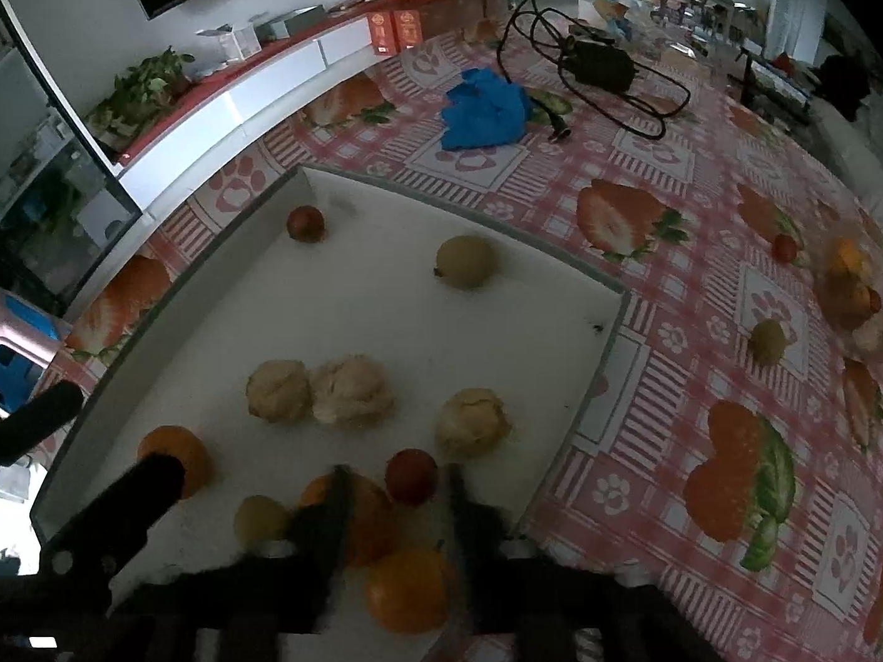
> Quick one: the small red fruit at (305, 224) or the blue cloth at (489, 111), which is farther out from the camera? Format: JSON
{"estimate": "blue cloth"}
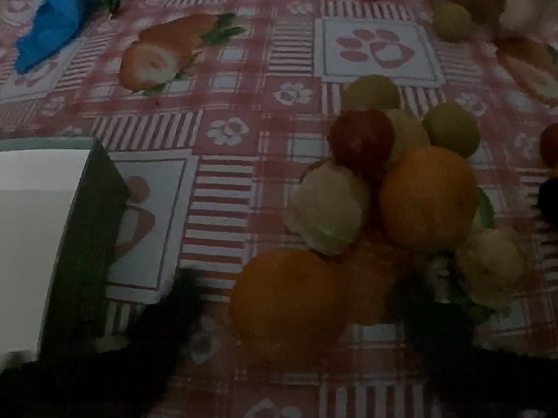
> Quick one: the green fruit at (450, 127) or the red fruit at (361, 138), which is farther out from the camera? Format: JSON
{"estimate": "green fruit"}
